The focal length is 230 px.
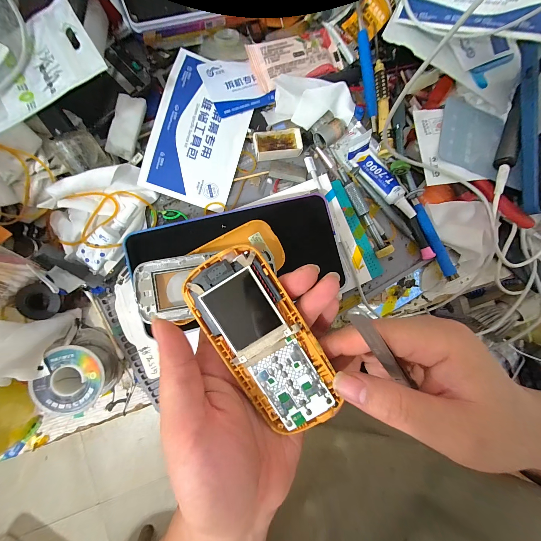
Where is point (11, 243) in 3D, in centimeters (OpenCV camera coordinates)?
(-24.1, -2.5, 21.2)

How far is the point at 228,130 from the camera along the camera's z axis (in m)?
0.227

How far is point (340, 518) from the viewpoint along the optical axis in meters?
0.213

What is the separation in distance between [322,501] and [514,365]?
837 millimetres

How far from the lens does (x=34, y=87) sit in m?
0.162

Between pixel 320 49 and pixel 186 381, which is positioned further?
pixel 320 49

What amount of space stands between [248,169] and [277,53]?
0.376ft

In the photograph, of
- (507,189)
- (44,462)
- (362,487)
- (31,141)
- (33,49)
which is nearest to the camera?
(33,49)

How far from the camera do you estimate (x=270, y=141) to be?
0.769ft

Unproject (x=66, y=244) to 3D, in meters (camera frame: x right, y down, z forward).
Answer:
(-0.188, -0.024, 0.210)

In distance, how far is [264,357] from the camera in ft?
0.450

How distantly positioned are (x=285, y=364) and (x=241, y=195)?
0.562ft

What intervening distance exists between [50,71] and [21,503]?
1.491 metres

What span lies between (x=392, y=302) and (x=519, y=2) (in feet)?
0.962

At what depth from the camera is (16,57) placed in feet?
0.535

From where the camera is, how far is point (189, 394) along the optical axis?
0.119 meters

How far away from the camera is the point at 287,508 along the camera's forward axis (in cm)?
23.5

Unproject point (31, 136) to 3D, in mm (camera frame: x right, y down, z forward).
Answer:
(-196, -110, 187)

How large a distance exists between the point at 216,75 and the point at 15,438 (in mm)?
374

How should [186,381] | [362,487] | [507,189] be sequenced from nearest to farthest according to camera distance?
[186,381]
[362,487]
[507,189]

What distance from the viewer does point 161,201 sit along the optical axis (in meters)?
0.226

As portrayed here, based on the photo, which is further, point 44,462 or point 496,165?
point 44,462
